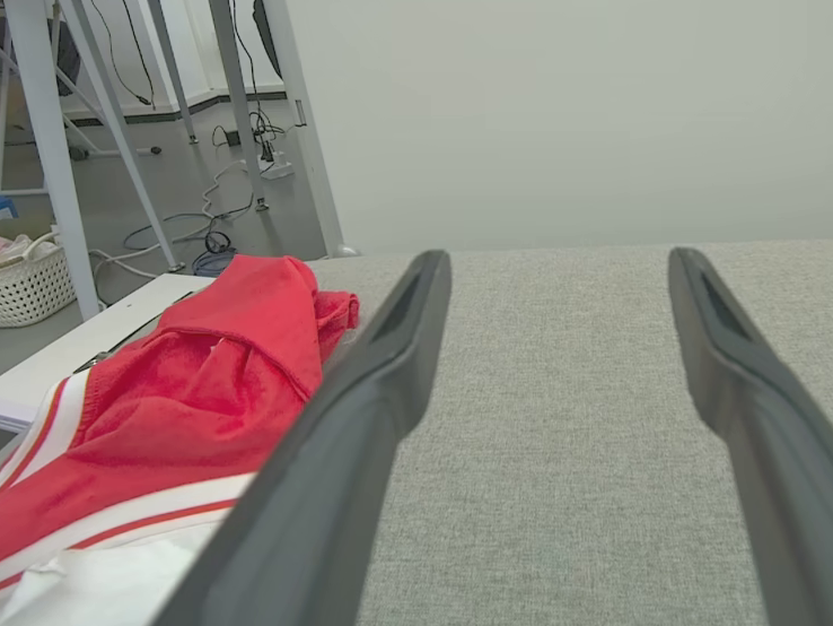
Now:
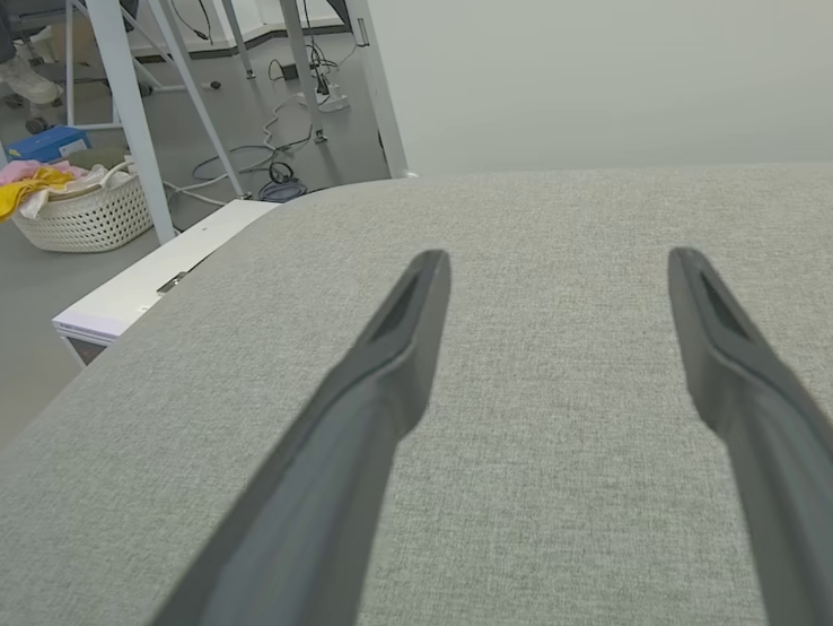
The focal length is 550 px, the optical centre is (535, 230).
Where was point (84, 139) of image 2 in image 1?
[9, 207]
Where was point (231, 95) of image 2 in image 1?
[172, 160]
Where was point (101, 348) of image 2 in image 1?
[11, 435]
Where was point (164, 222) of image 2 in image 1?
[88, 295]
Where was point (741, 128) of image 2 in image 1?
[664, 204]
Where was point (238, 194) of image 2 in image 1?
[170, 266]
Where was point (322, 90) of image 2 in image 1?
[266, 157]
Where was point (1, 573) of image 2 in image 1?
out of view
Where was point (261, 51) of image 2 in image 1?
[205, 116]
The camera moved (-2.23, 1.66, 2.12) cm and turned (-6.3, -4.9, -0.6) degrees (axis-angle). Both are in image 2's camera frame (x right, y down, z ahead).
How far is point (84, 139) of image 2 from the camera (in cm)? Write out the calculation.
In image 1: (9, 207)
Lens distortion: too large to triangulate
Depth by eye ~ 137.7 cm
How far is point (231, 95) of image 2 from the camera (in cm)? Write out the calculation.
In image 1: (172, 160)
Lens distortion: small
With the camera's turn undone = (172, 160) rotated by (6.3, 4.9, 0.6) degrees = (231, 99)
Shift in y = 99 - 95 = 4 px, too small to triangulate
Depth by eye ~ 222.9 cm
